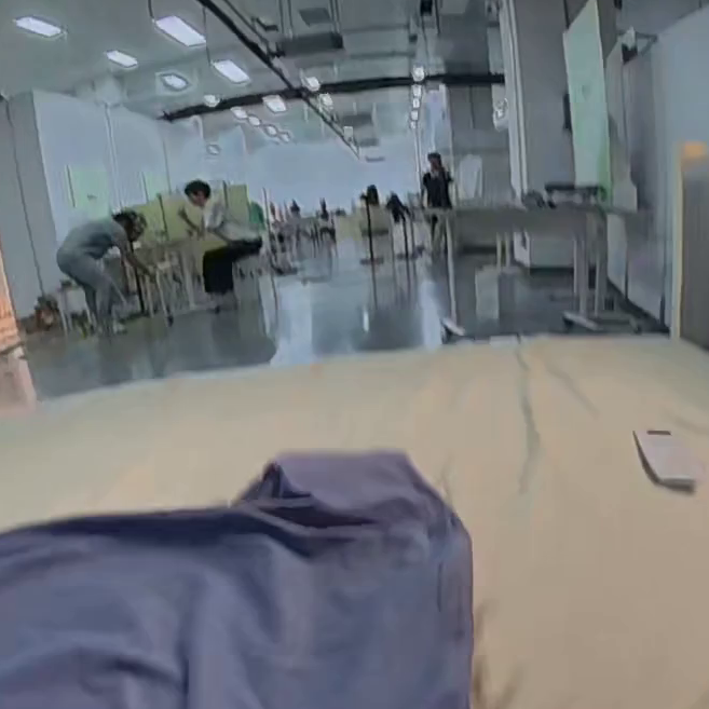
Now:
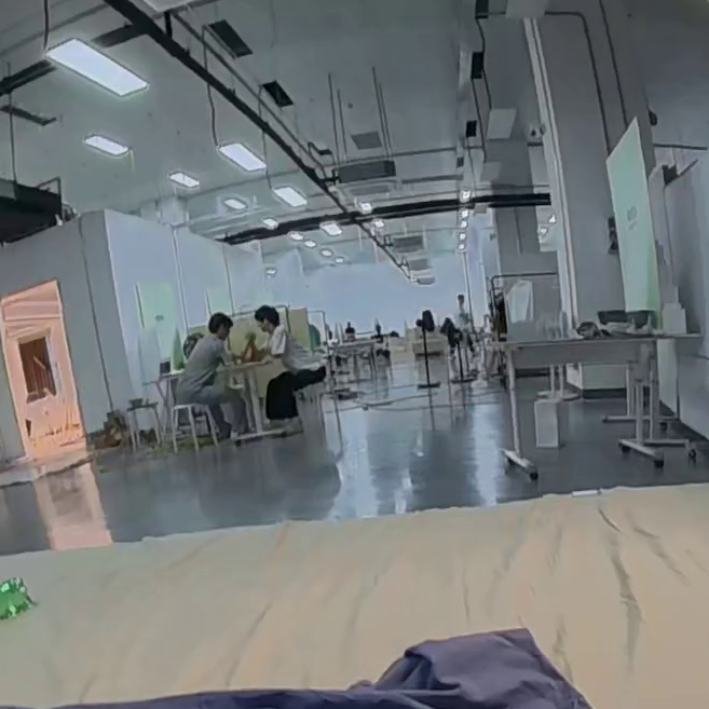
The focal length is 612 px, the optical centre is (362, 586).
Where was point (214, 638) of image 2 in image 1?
[82, 483]
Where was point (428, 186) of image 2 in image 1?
[379, 62]
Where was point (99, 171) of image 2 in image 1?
[30, 53]
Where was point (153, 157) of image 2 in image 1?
[87, 35]
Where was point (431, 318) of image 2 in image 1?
[375, 193]
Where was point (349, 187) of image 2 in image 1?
[294, 61]
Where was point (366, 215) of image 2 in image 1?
[312, 90]
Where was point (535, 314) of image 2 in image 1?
[485, 191]
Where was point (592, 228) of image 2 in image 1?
[547, 105]
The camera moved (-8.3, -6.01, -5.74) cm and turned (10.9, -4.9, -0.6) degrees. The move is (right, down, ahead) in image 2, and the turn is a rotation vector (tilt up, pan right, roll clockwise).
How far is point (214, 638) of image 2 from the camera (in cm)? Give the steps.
Match in image 1: (82, 483)
Lens distortion: too large to triangulate
Depth: about 77.0 cm
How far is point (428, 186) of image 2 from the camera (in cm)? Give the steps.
Match in image 1: (379, 62)
Lens distortion: too large to triangulate
Depth: about 674.3 cm
